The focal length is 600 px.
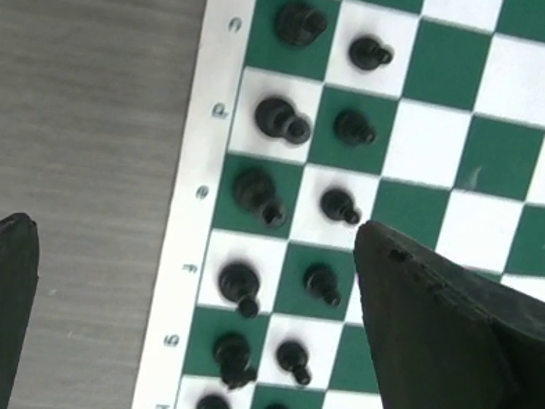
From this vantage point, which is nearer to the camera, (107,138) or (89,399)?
(107,138)

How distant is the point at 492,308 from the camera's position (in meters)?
0.09

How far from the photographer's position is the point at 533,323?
0.279 ft

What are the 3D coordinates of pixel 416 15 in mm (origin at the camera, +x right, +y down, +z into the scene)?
(63, -84, 268)

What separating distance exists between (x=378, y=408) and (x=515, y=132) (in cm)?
15.3

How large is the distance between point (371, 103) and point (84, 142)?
5.09 inches

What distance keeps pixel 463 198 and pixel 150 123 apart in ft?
0.50

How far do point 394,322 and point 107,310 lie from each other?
0.604 ft

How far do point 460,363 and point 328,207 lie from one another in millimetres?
189

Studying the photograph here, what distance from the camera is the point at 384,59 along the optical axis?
0.816 feet

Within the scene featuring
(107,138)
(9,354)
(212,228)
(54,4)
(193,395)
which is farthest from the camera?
(193,395)

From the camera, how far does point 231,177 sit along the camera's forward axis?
0.884 ft

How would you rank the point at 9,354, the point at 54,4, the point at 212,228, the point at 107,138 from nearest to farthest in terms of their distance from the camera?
the point at 9,354
the point at 54,4
the point at 107,138
the point at 212,228

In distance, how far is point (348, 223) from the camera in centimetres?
26.5

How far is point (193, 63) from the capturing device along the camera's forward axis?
0.25 metres

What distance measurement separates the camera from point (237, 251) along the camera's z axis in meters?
0.28

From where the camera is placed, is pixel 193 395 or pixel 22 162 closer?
pixel 22 162

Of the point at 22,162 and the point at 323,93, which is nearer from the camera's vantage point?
the point at 22,162

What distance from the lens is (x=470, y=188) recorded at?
0.30 meters

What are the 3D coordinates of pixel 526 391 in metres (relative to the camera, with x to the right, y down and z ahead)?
(0.029, 0.021, 0.074)

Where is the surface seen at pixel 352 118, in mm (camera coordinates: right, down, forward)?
(34, -38, 268)

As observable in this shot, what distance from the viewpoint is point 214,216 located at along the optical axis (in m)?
0.27

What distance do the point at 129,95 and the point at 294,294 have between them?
121 millimetres
